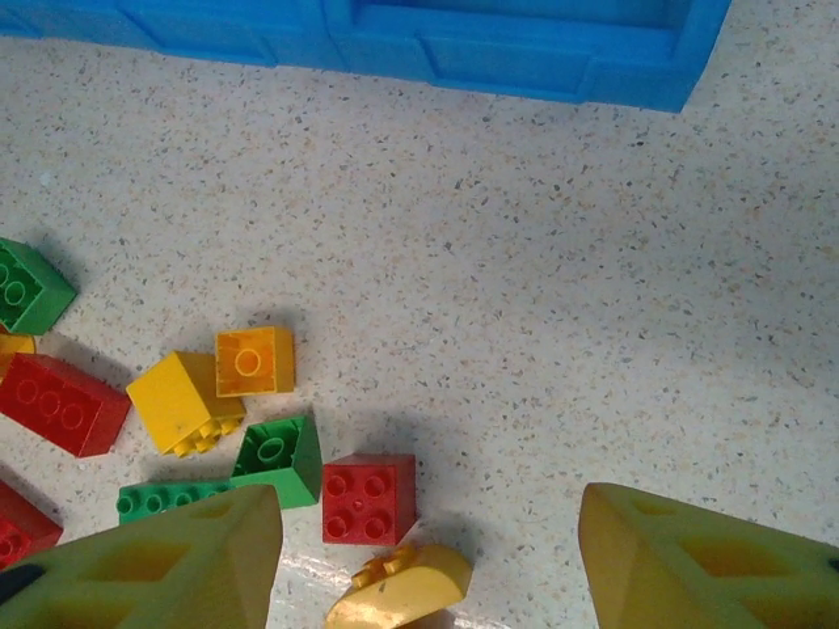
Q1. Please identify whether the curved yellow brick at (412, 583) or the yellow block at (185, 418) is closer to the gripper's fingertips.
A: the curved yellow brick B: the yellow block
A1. A: the curved yellow brick

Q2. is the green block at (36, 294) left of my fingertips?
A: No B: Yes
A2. B: Yes

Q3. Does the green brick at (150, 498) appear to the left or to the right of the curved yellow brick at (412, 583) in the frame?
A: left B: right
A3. A: left

